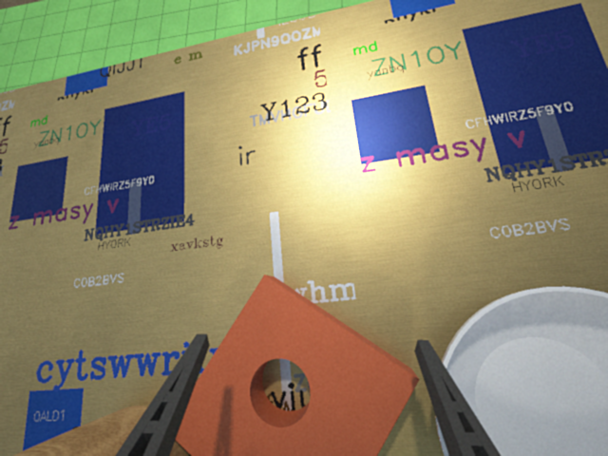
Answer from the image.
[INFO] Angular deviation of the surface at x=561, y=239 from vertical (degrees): 90
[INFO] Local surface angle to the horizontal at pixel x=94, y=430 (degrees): 88
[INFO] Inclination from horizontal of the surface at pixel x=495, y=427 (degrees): 0
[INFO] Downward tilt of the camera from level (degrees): 74
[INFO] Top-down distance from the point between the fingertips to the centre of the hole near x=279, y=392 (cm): 4
